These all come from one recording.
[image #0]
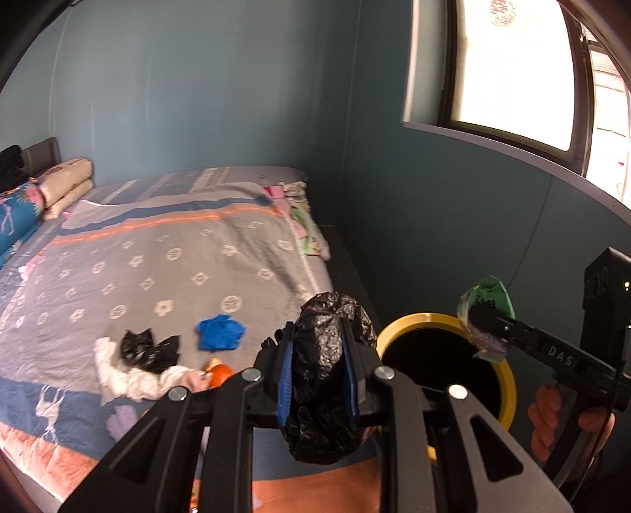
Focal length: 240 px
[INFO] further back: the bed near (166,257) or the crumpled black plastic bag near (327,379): bed
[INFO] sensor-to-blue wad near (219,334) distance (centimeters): 38
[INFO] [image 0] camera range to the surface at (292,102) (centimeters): 134
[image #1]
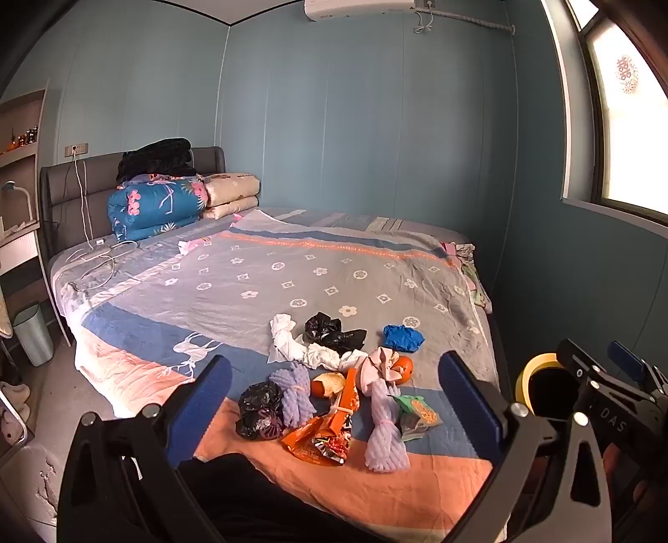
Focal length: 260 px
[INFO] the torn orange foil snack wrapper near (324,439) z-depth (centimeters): 27
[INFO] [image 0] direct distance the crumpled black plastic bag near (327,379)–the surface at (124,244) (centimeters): 82
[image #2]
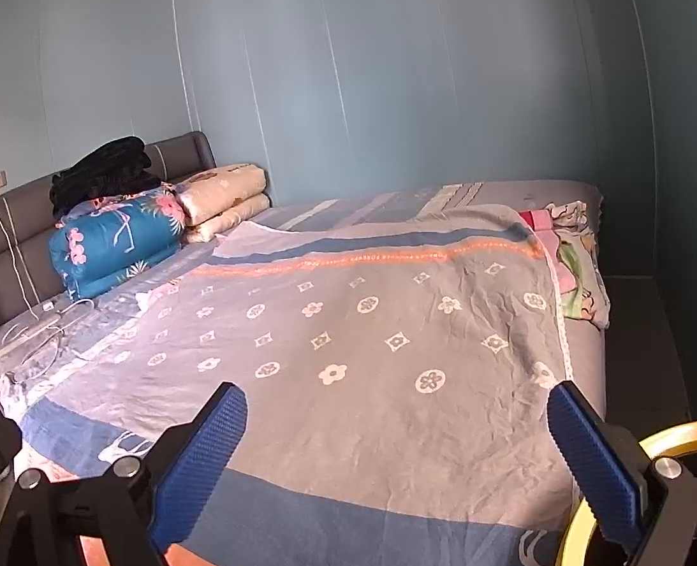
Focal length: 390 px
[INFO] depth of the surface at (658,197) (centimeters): 121
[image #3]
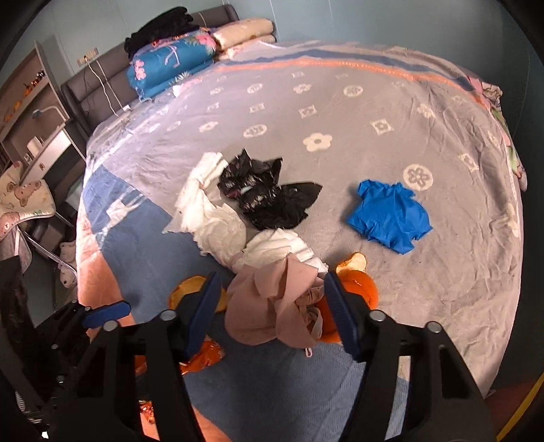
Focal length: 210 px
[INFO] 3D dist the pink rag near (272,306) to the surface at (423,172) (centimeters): 25
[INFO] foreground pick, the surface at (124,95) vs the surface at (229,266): surface at (229,266)
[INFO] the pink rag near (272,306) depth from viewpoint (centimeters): 13
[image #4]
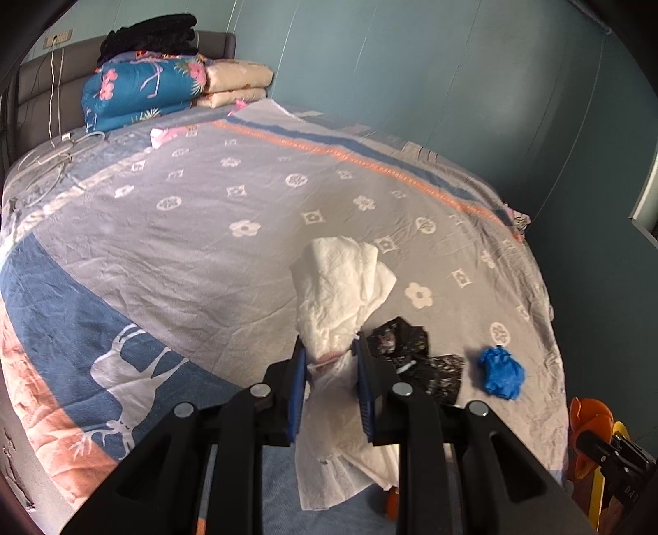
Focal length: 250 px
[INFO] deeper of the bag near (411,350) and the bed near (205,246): bed
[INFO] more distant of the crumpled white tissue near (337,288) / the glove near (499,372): glove
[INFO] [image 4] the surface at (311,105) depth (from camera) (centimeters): 147
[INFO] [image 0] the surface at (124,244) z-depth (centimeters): 61
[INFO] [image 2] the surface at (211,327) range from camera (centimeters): 86
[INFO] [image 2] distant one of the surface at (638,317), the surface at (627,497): surface at (638,317)
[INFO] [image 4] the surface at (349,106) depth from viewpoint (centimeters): 138
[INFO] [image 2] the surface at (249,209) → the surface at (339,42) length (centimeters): 104
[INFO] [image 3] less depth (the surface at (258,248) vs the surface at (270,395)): surface at (270,395)
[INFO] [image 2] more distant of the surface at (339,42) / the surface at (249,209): surface at (249,209)
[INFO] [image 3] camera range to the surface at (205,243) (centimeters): 21
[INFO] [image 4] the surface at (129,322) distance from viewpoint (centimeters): 20
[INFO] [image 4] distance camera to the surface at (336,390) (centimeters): 10
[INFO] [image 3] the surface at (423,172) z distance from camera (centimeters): 22
